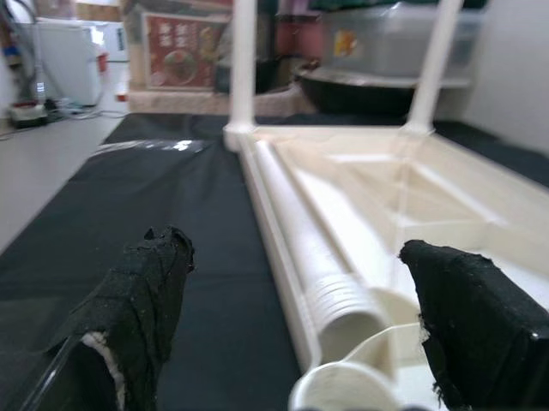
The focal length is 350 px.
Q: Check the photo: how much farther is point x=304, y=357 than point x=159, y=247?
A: 13.2 cm
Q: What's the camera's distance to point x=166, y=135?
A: 61.6 cm
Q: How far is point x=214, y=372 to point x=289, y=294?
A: 7.5 cm
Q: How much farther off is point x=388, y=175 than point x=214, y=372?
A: 26.1 cm
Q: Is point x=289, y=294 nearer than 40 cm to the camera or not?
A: yes
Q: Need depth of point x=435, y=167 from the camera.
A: 53.8 cm
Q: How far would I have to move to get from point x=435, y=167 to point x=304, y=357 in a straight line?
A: 42.3 cm
